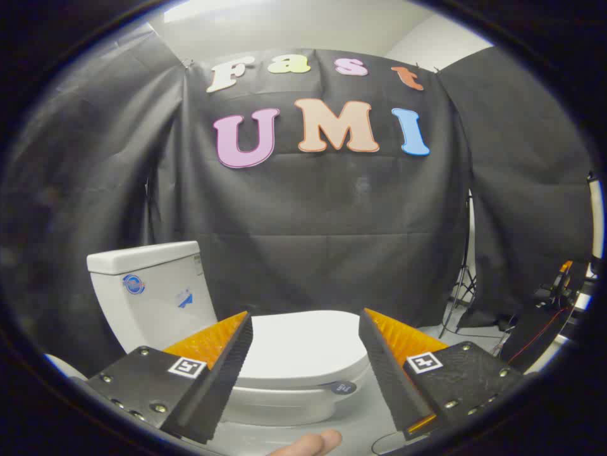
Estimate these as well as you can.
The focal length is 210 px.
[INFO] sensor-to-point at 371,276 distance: 810 mm
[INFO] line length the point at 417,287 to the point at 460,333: 514 mm
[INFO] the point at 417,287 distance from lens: 815 mm
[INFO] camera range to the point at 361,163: 832 mm
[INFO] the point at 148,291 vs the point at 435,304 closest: the point at 148,291
